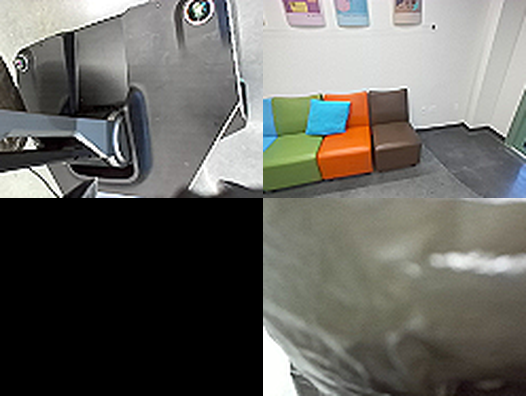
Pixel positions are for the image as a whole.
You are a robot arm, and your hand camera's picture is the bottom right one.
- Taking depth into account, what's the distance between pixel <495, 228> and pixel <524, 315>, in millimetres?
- 34 mm.
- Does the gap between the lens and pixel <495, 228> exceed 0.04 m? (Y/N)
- Y.
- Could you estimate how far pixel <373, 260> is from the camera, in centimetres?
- 7.7 cm.
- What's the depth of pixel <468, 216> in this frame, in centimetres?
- 7.1 cm.
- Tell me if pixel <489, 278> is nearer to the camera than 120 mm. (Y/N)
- Y.
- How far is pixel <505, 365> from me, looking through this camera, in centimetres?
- 7.4 cm.
